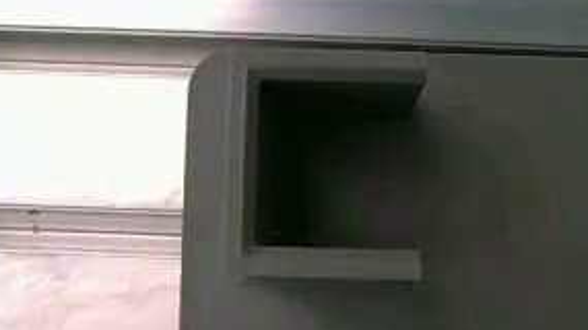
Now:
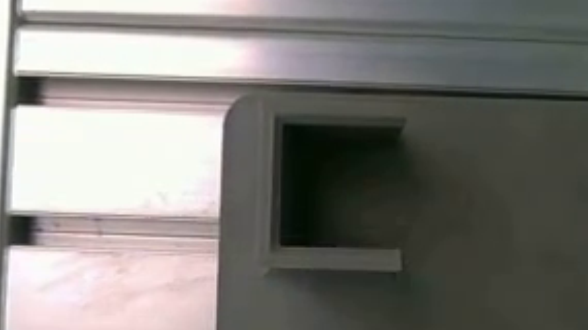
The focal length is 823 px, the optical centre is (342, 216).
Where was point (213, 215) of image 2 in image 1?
[177, 206]
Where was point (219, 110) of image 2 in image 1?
[186, 72]
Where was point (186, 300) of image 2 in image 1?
[144, 314]
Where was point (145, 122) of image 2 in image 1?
[90, 88]
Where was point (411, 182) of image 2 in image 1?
[430, 164]
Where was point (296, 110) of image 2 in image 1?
[277, 63]
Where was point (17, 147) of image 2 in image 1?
out of view
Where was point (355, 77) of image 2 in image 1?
[358, 30]
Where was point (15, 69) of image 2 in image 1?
out of view
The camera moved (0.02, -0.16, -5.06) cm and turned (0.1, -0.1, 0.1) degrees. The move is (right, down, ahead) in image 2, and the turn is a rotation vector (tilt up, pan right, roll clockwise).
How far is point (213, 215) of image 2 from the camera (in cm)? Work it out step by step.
In image 1: (177, 206)
Lens distortion: small
Without the rotation = (177, 206) rotated by (-0.1, 0.1, -0.1) degrees = (178, 208)
Disparity in x = 178 - 213 = -35 px
Pixels from centre = 178 - 342 = -164 px
Depth = (focal length * move right - pixels from centre * move ahead) / disparity = (823 * 0.02 - (-164) * (-5.06)) / (-35) = (16.46 - 829.84) / (-35) = -813.38 / (-35) = 23.2 cm
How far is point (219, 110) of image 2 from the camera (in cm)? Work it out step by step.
In image 1: (186, 72)
Lens distortion: small
Without the rotation = (186, 72) rotated by (-0.1, 0.1, -0.1) degrees = (187, 74)
Disparity in y = 74 - 110 = -36 px
Pixels from centre = 74 - 216 = -142 px
Depth = (focal length * move down - pixels from centre * move ahead) / disparity = (823 * (-0.16) - (-142) * (-5.06)) / (-36) = (-131.68 - 718.52) / (-36) = -850.2 / (-36) = 23.6 cm
